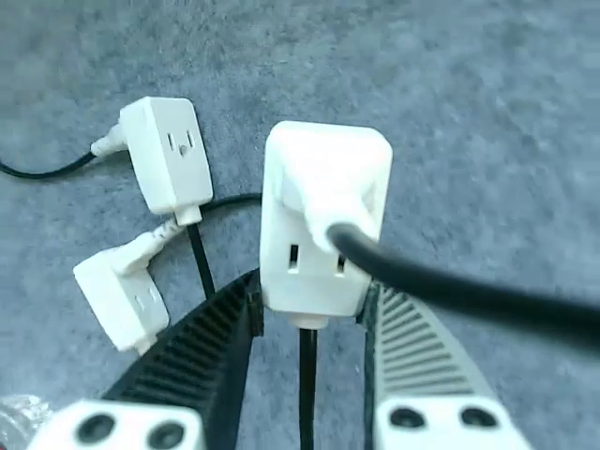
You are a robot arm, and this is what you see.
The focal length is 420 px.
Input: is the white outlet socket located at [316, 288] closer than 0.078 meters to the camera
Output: no
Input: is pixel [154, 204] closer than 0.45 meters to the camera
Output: yes
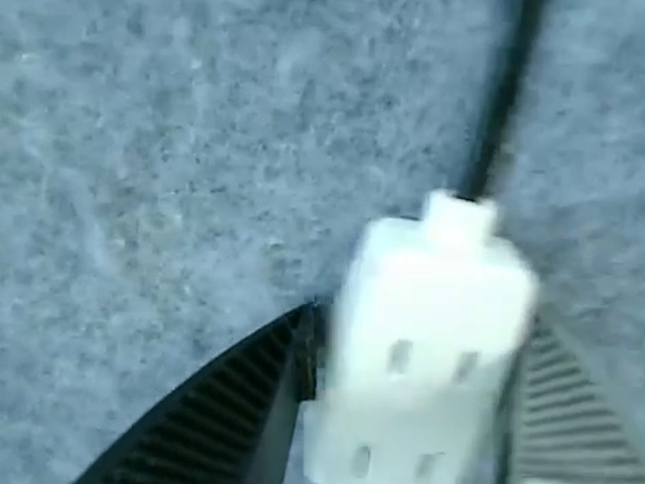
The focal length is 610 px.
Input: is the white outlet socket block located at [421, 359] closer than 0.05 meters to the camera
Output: no
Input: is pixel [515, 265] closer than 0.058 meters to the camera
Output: no
